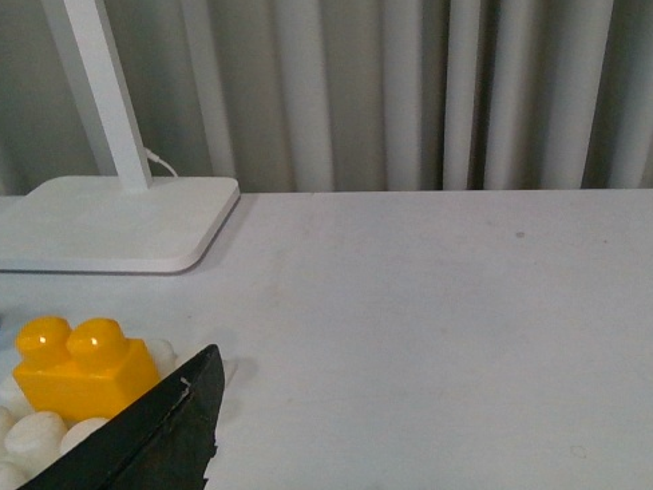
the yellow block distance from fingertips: 23.6 centimeters
